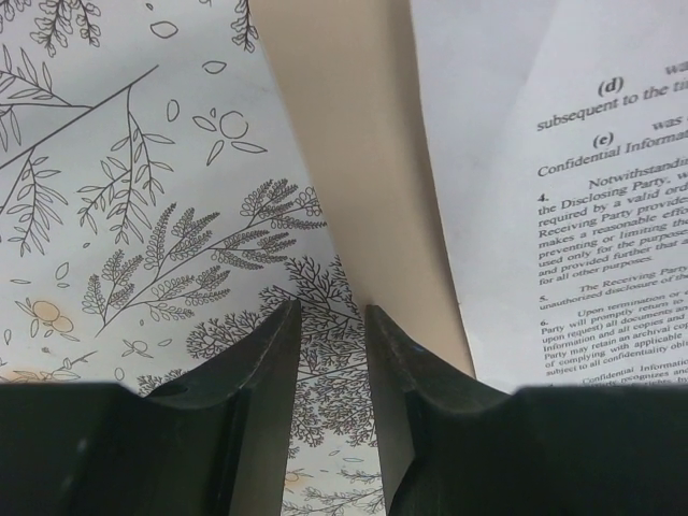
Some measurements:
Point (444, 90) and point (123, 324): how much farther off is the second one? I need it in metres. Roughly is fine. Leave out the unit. 0.05
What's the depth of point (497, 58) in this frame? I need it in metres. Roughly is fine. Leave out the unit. 0.11
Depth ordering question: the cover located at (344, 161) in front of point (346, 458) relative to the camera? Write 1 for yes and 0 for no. 1
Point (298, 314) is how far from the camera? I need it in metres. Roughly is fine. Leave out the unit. 0.14
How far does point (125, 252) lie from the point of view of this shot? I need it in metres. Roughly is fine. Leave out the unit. 0.14
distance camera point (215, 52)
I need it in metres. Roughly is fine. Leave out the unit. 0.11
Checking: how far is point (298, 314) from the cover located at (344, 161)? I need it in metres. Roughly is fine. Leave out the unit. 0.05
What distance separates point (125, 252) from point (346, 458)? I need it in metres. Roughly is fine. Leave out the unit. 0.13
